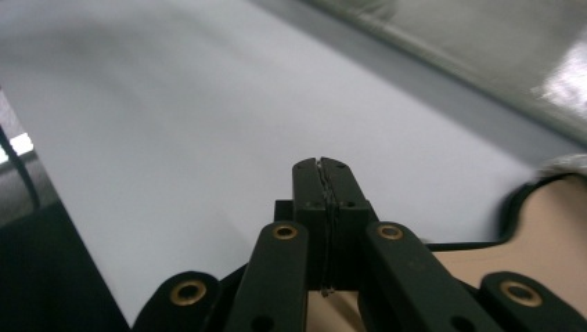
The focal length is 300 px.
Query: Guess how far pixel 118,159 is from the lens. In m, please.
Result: 0.191 metres
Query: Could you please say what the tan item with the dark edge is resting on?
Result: The pale, flat surface.
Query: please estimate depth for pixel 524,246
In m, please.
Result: 0.137 metres
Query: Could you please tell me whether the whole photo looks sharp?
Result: No, the photo looks rather soft and blurry, especially in the background.
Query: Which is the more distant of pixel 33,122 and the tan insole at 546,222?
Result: pixel 33,122
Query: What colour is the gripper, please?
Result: The gripper is mostly black.
